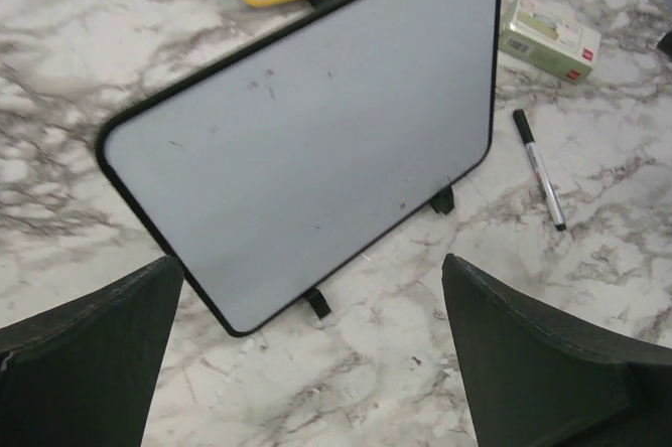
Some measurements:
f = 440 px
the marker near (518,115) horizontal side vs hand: right
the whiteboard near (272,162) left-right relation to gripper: left
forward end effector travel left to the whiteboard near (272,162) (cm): 12.1
